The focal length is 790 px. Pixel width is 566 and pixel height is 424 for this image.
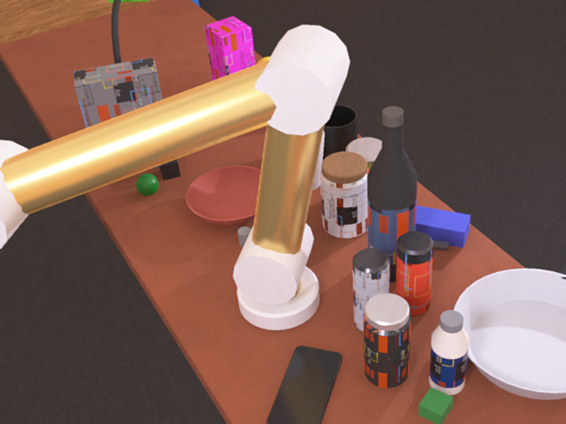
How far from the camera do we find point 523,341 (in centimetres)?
115.8

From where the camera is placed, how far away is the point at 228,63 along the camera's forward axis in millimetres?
1635

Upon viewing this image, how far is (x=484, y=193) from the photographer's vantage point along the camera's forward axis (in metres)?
2.64

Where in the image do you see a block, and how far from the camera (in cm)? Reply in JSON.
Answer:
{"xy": [435, 405], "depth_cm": 105.9}

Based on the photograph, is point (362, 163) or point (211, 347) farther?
point (362, 163)

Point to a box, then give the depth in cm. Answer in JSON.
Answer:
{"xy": [443, 225], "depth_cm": 132.8}

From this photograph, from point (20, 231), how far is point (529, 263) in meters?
1.67

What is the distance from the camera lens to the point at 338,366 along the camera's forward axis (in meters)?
1.14

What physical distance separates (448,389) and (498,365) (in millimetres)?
91

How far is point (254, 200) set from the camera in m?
1.47

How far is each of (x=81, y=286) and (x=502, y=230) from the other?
4.368 ft

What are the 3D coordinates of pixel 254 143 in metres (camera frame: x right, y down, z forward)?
(-0.059, -0.143, 1.634)

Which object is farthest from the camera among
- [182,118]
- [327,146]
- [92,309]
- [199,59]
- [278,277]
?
[92,309]

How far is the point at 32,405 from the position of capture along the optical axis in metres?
2.08

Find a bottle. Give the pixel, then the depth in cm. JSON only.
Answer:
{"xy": [391, 191], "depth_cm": 116.6}

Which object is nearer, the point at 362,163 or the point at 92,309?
the point at 362,163

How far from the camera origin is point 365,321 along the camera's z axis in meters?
1.06

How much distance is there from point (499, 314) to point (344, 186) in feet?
1.04

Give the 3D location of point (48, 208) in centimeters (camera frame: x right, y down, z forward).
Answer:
(-82.4, -1.4, 276.6)

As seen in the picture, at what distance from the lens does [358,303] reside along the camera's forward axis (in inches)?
45.91
